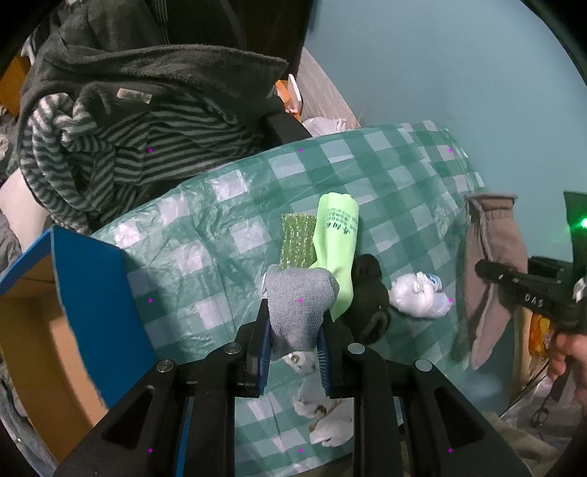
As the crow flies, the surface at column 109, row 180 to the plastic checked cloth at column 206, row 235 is twenty-nine centimetres.
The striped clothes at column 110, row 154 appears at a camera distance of twenty-nine centimetres.
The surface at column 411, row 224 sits twenty-six centimetres from the camera.
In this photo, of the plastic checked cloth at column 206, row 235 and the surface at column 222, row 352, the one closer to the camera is the surface at column 222, row 352.
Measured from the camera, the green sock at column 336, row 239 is twenty centimetres away.
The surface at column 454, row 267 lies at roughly twenty-five centimetres from the camera.
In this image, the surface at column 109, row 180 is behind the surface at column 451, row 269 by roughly five centimetres.
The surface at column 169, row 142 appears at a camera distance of thirty-five centimetres.
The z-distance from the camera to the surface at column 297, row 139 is thirty-three centimetres.
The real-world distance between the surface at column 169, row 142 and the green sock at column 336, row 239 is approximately thirty-six centimetres.
